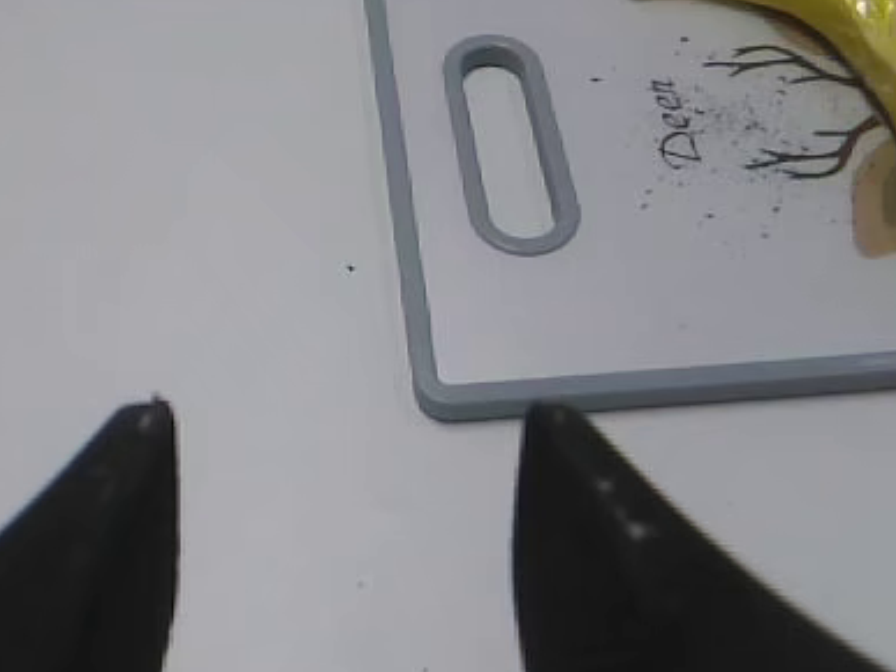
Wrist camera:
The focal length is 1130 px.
Prompt: Does a move to the right take the gripper away from the banana?
A) No B) Yes
Response: A)

Prompt: Moving the cutting board at (732, 244) toward the banana: up or down, as seen in the picture?
A) down B) up
Response: B)

Prompt: which way does the banana need to move to get to the cutting board at (732, 244)? left or right?
A) right B) left
Response: B)

